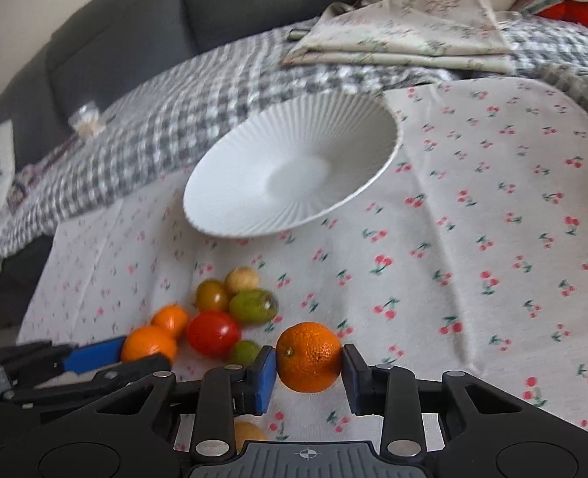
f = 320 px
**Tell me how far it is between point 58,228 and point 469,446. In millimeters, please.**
663

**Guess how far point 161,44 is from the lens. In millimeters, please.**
782

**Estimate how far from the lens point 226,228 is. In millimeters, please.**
262

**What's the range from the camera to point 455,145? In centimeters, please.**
28

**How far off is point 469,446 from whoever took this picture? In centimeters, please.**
5

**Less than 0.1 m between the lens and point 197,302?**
No.

